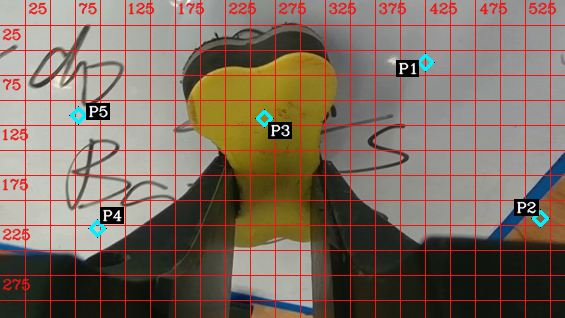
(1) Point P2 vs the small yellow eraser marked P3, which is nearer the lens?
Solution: For point P2 versus the small yellow eraser marked P3, closer to the camera is the small yellow eraser marked P3.
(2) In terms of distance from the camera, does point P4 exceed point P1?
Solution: Yes
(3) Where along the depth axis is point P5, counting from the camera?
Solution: The picture puts point P5 at a depth of 19.0 cm.
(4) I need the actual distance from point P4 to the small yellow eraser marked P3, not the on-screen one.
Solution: Measured in 3D, the distance from point P4 to the small yellow eraser marked P3 is 14.5 cm.
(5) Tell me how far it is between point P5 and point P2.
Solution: Measured point to point, point P5 and point P2 are 23.9 cm apart.
